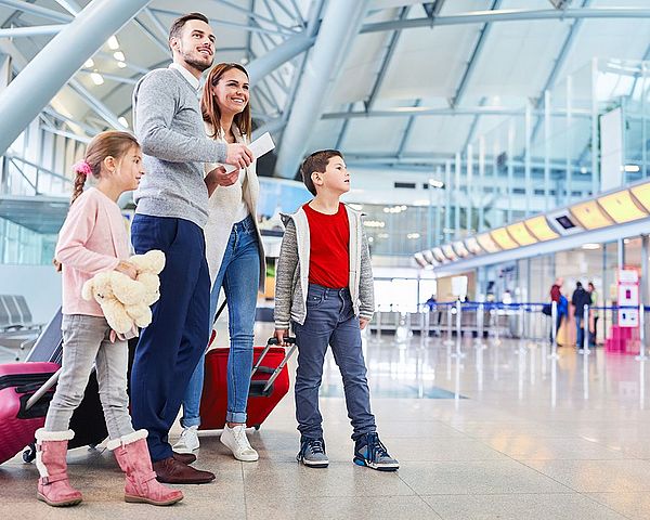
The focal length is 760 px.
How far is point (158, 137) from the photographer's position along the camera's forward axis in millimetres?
2951

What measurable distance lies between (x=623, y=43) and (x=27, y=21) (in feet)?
67.4

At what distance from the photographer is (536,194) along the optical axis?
2155 centimetres

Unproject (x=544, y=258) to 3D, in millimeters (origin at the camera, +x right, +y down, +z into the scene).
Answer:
(7142, -53, 24672)

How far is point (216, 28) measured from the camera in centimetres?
2266

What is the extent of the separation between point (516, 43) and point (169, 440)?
26268 mm

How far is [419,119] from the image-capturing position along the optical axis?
1384 inches

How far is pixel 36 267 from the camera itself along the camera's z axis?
48.5ft

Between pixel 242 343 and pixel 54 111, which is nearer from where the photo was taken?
pixel 242 343

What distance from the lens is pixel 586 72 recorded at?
60.3ft

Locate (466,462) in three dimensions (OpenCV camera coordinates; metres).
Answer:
(0.68, 0.98, 3.66)

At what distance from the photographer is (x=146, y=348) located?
9.97 ft

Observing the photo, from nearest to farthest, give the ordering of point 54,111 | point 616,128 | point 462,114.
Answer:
1. point 616,128
2. point 54,111
3. point 462,114

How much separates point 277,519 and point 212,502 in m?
0.33

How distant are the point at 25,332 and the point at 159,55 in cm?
1604

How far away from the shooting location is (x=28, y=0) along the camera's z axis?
17047 millimetres

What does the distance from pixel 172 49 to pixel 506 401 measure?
14.4 feet

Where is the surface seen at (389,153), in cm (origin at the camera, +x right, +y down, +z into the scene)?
(323, -535, 3803)

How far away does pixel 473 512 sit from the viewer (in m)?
2.69

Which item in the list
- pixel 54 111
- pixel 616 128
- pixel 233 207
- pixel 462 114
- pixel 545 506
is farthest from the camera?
pixel 462 114

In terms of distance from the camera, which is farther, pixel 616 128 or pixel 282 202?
pixel 282 202

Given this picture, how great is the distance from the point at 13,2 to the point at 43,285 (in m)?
5.84

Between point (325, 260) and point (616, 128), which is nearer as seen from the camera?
point (325, 260)
